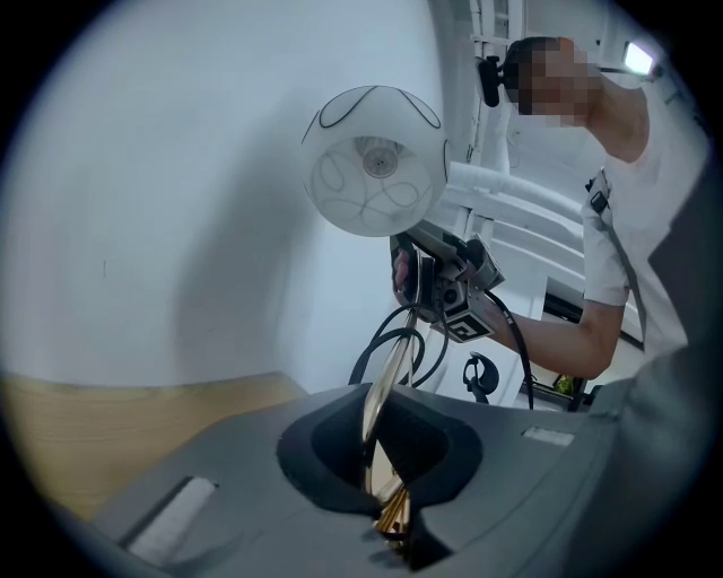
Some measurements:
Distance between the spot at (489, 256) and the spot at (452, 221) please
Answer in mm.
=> Around 1379 millimetres.
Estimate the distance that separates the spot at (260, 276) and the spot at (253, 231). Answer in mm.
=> The distance is about 83 millimetres.
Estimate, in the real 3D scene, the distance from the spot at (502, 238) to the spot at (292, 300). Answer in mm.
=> Just about 1631 millimetres.
